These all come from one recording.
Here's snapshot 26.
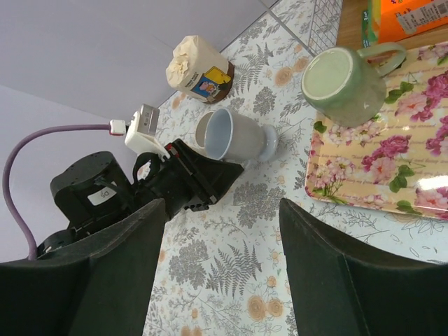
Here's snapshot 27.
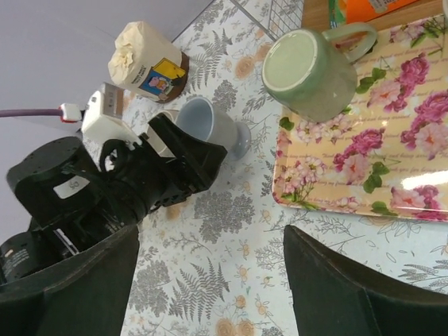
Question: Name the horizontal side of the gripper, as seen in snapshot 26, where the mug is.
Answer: Right

